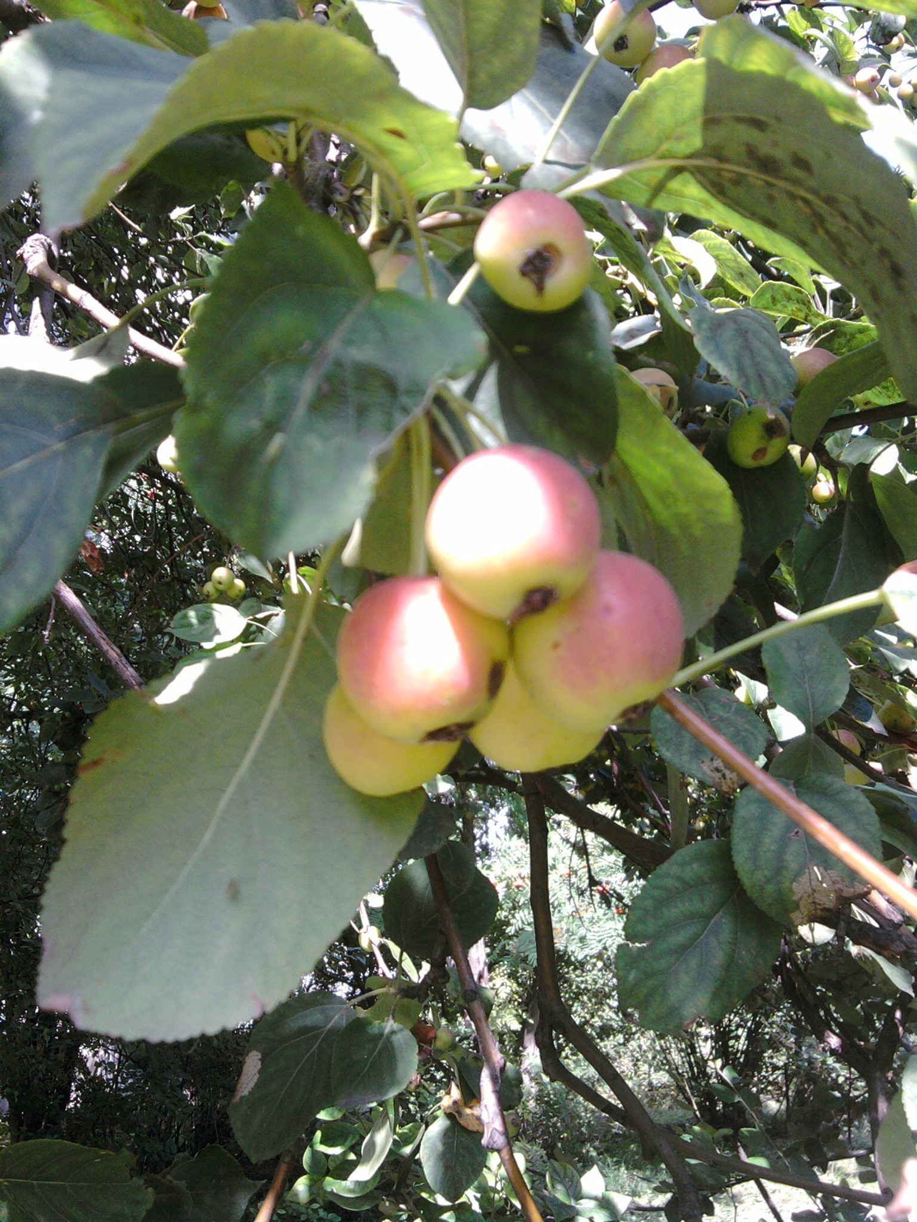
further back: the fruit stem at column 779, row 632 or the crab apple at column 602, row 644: The fruit stem
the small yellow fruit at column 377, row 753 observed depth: 17.9 cm
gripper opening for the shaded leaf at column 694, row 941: 4.0 cm
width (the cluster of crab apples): 4.6 cm
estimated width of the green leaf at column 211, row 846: 4.7 cm
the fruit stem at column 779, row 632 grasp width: 0.2 cm
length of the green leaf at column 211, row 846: 7.4 cm
